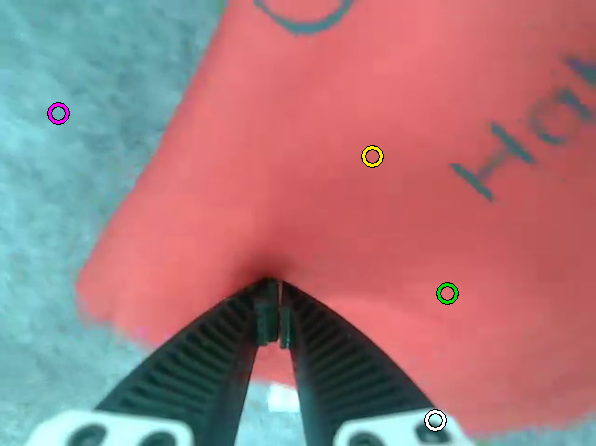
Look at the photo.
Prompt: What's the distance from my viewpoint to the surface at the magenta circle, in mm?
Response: Approximately 130 millimetres.

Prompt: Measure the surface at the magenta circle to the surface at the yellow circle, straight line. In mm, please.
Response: Approximately 98 millimetres.

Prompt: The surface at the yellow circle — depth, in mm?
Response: Approximately 126 millimetres.

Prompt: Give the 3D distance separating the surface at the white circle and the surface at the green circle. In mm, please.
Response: Approximately 80 millimetres.

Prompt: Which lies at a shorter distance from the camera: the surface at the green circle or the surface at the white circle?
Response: The surface at the white circle.

